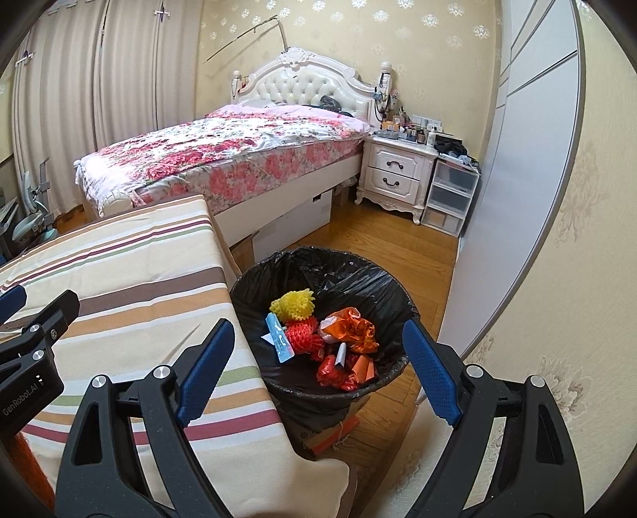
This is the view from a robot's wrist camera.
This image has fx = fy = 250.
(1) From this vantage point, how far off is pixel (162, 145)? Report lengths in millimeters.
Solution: 905 millimeters
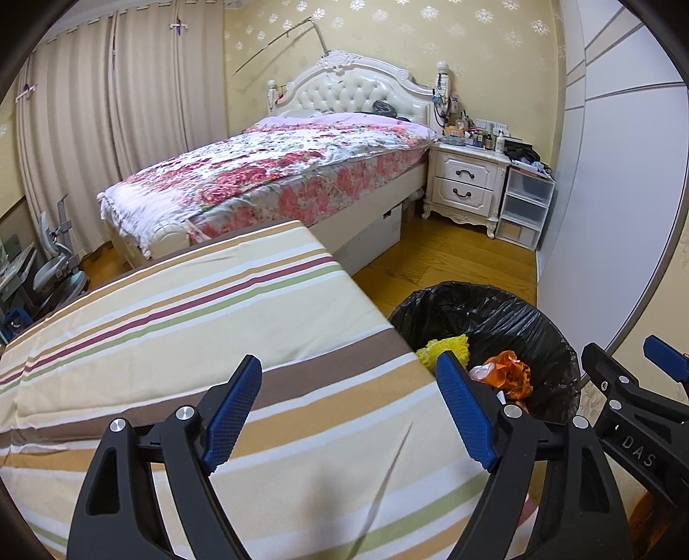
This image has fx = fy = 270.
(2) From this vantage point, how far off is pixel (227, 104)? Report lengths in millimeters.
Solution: 2333 millimeters
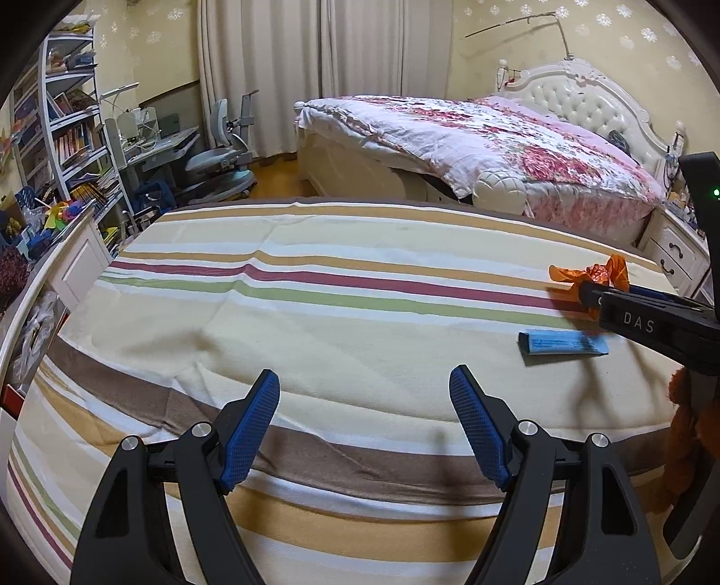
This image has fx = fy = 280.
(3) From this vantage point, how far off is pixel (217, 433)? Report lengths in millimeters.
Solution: 70 millimeters
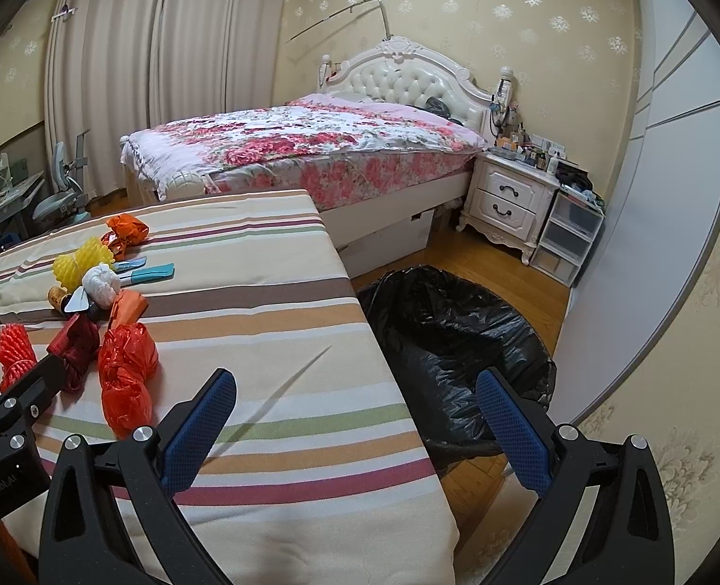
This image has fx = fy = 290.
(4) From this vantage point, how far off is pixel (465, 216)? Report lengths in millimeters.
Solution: 1763 millimeters
